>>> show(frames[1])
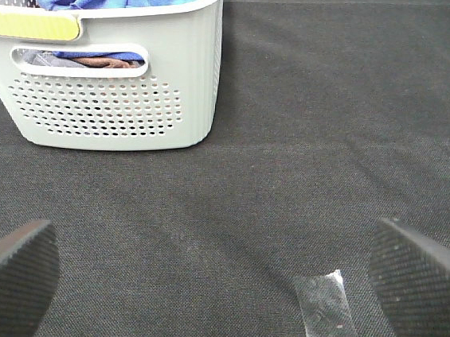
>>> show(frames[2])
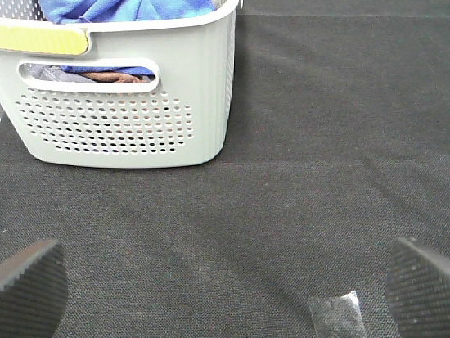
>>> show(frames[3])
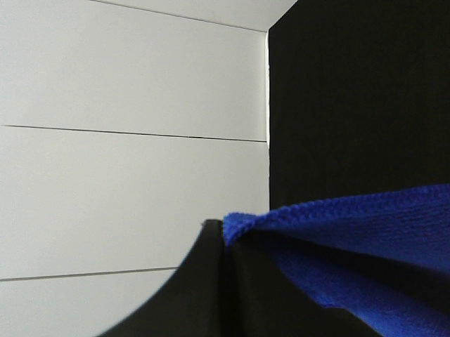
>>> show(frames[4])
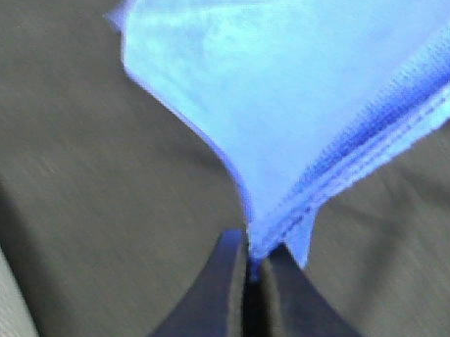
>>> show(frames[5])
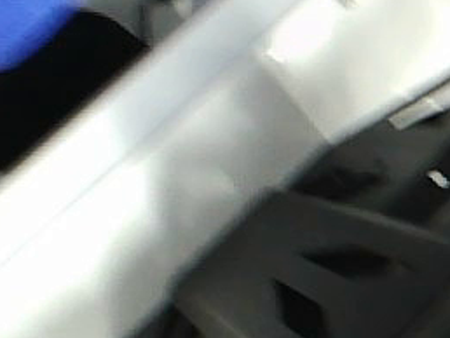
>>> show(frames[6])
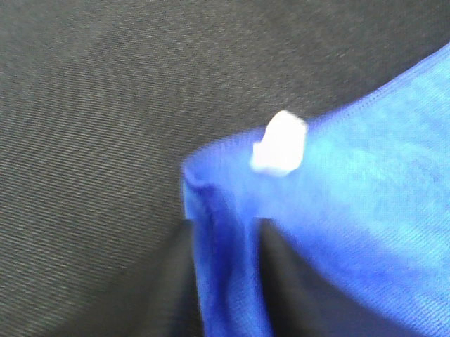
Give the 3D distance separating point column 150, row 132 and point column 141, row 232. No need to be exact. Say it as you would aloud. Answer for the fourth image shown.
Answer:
Four inches
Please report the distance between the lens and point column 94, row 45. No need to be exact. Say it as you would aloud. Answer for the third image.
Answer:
Forty inches
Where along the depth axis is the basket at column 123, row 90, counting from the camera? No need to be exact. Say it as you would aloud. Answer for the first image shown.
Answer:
Fifteen inches
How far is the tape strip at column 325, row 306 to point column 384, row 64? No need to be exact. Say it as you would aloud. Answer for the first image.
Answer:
Fifteen inches
